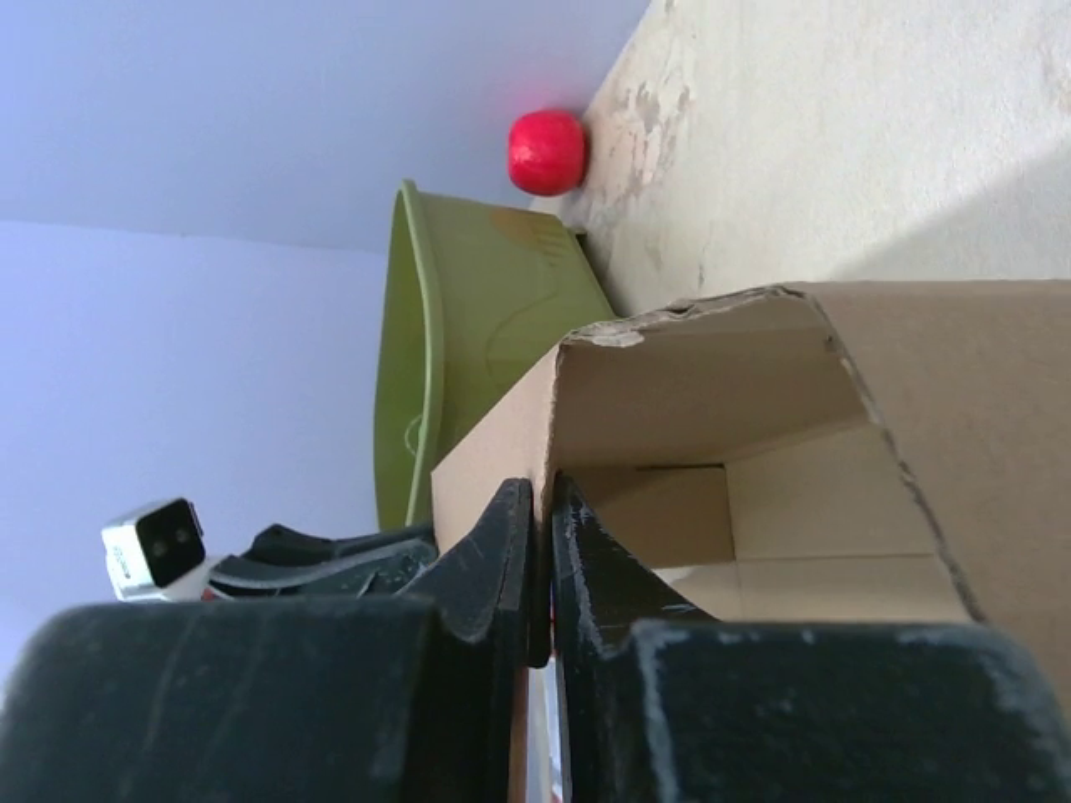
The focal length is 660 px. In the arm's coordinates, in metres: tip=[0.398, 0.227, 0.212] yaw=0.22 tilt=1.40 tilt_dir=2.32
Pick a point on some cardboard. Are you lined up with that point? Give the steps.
Cardboard: pixel (815, 452)
Where the gripper would land if lowered vertically: right of the picture
Offset right in the picture ≈ -0.113 m
Offset up in the picture ≈ 0.021 m
Picture right, in the arm's axes = (cos(yaw), sin(yaw)) = (cos(0.22), sin(0.22)) = (0.976, 0.218)
Picture up, in the arm's axes = (-sin(yaw), cos(yaw)) = (-0.218, 0.976)
Move = offset right · picture right + offset up · picture up = -0.113 · (0.976, 0.218) + 0.021 · (-0.218, 0.976) = (-0.115, -0.004) m
New position = tip + move = (0.398, 0.227) + (-0.115, -0.004) = (0.283, 0.223) m
Length of the move = √((-0.115)² + (-0.004)²) = 0.115 m
Lined up (within 0.02 m)? 0.115 ≥ 0.02, so no
